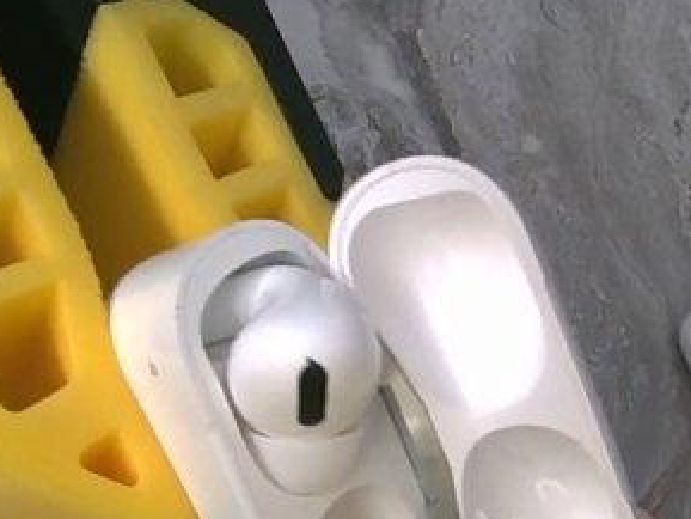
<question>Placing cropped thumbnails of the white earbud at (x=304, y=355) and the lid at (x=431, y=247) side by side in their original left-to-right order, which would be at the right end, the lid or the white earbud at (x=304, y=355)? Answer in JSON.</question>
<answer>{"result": "the lid"}</answer>
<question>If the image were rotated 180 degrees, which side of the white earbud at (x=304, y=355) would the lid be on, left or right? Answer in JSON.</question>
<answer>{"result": "left"}</answer>
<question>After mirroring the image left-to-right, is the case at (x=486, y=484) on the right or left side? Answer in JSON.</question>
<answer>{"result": "left"}</answer>
